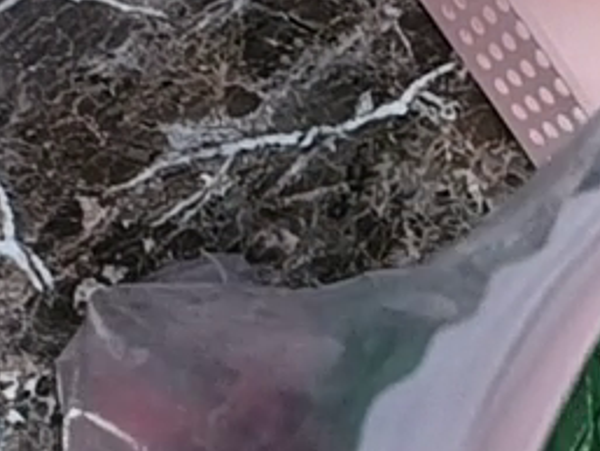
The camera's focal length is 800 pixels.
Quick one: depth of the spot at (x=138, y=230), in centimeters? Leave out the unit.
35.5
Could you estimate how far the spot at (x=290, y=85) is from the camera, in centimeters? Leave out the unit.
37.6
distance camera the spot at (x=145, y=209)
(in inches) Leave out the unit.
14.0
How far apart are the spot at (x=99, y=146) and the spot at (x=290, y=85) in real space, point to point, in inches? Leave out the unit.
3.7
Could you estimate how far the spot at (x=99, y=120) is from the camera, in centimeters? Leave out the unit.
35.8
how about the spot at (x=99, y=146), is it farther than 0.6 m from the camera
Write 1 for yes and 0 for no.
0
